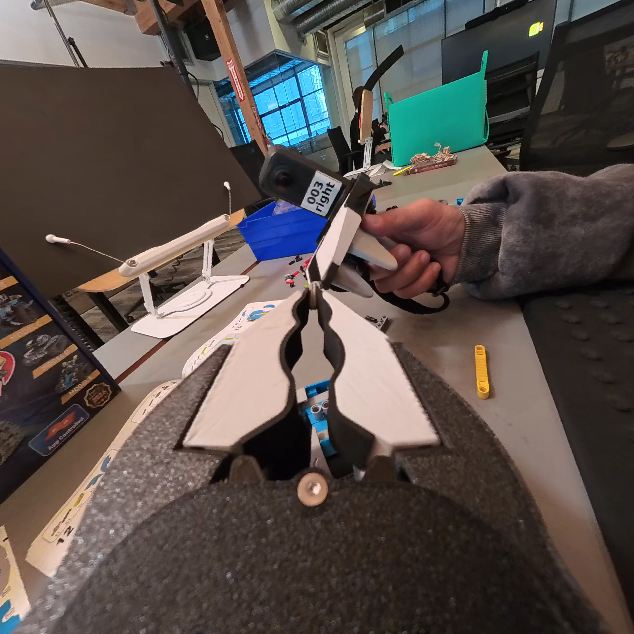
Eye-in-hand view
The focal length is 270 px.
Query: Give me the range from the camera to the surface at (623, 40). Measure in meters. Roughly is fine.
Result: Roughly 0.86 meters.
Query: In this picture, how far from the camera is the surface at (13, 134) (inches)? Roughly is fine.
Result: Roughly 14 inches.
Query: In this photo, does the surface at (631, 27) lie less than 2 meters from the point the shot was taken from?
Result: Yes.
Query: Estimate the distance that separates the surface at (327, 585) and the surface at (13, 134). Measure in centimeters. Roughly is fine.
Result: Roughly 57 centimeters.
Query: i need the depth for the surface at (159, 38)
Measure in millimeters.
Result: Roughly 4020 millimeters.
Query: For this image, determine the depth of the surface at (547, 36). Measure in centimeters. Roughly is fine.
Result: Roughly 398 centimeters.
